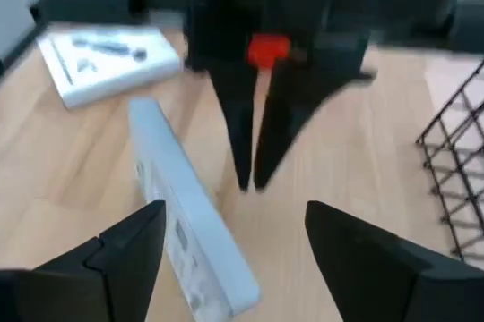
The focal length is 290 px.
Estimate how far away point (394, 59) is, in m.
0.342
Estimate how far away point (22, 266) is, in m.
0.185
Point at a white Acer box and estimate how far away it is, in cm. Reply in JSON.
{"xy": [103, 59], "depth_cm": 27.6}
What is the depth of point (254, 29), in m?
0.116
